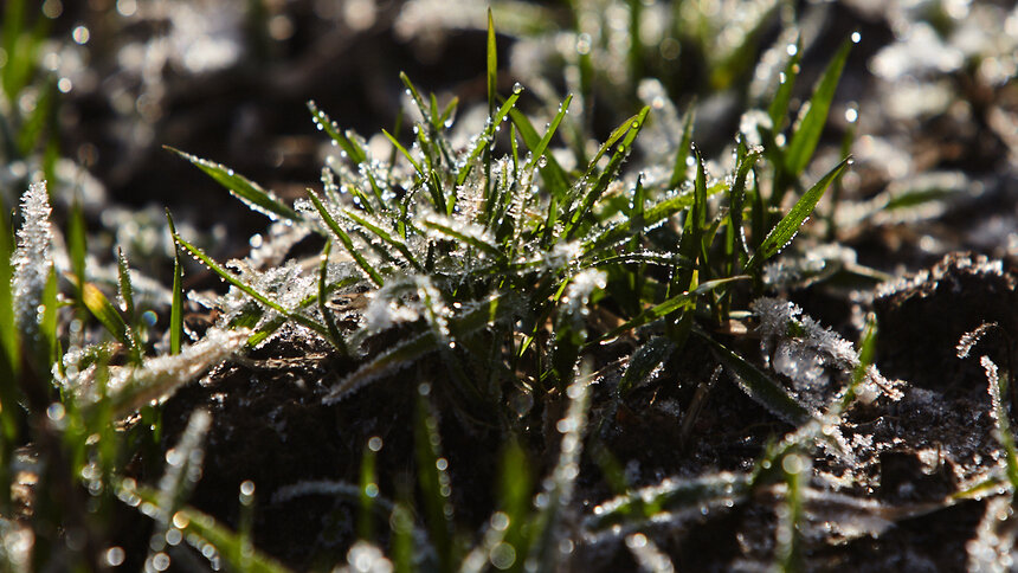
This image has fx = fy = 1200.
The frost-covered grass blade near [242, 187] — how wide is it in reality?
0.4cm
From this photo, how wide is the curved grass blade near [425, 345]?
0.4cm
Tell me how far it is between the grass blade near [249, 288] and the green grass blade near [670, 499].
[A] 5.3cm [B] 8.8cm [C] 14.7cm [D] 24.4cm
[B] 8.8cm
